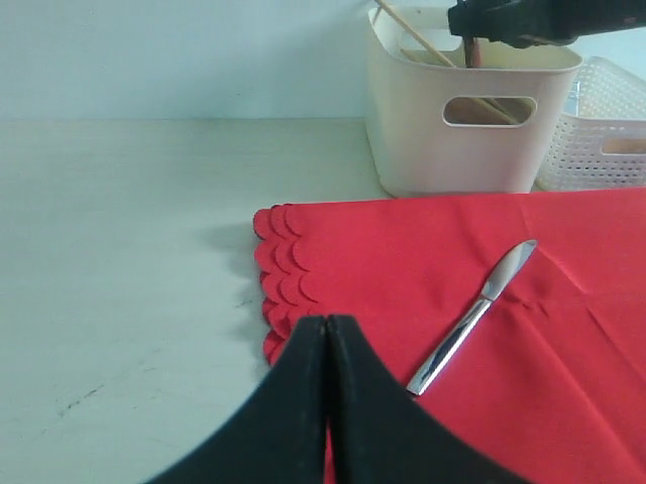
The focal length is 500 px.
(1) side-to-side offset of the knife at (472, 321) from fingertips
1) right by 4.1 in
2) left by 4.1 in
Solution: 1)
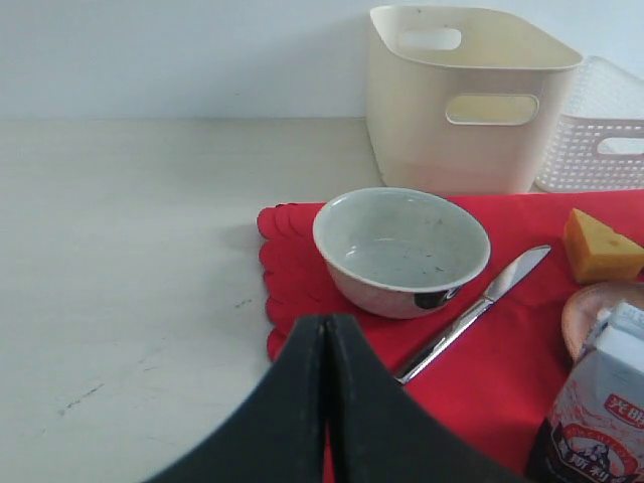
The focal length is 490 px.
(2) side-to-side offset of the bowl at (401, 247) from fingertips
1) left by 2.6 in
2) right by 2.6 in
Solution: 2)
